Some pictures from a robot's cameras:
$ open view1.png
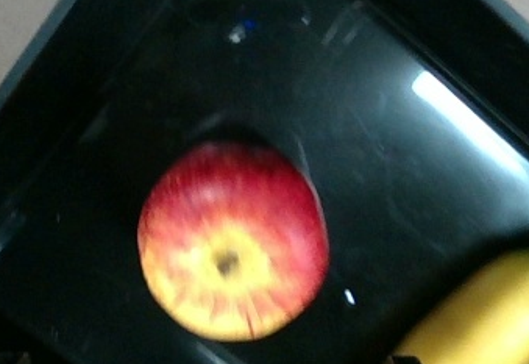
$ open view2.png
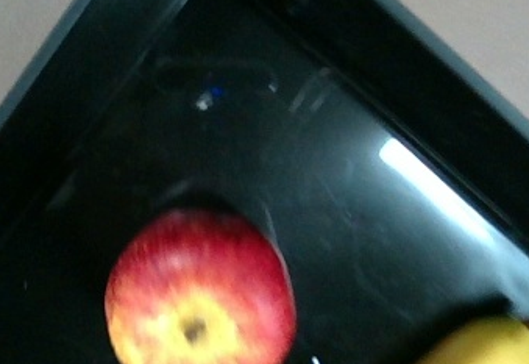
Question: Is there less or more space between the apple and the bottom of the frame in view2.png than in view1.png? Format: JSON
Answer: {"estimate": "less"}

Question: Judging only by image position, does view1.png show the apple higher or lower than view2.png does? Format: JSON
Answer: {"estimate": "higher"}

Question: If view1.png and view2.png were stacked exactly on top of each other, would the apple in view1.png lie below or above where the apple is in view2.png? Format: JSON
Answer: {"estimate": "above"}

